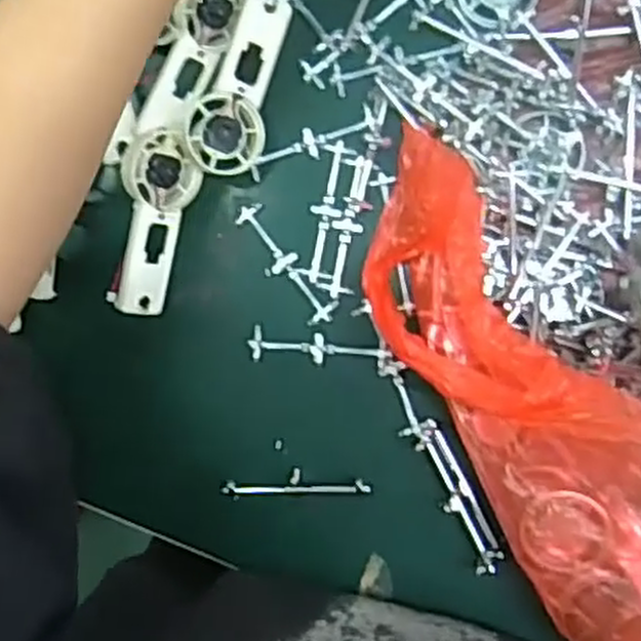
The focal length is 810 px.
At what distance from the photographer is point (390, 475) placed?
40.9 cm

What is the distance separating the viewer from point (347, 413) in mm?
413

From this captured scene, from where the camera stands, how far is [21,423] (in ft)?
1.029

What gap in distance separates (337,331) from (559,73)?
0.542ft

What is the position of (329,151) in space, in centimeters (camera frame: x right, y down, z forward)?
(0.4, -8.7, 41.2)

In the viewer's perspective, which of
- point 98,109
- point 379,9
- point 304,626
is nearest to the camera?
point 98,109

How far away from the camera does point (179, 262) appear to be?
0.424 meters

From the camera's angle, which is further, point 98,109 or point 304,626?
point 304,626

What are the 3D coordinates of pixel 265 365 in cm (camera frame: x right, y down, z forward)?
(-2.9, 2.3, 41.6)

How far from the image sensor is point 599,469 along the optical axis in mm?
386

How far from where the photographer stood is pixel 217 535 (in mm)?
413

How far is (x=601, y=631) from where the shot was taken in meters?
0.363

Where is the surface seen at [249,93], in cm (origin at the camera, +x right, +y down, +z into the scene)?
(-3.5, -11.3, 39.6)

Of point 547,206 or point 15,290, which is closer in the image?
point 15,290

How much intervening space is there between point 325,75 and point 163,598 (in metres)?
0.270

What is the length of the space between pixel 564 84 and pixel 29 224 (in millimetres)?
255

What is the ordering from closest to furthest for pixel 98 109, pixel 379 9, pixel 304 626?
pixel 98 109 < pixel 304 626 < pixel 379 9

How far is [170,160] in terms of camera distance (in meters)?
0.403

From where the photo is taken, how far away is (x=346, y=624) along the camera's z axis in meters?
0.371

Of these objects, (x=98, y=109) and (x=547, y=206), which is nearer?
(x=98, y=109)

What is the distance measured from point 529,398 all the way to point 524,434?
54 millimetres

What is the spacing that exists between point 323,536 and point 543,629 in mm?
112

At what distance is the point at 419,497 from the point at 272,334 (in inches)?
4.33
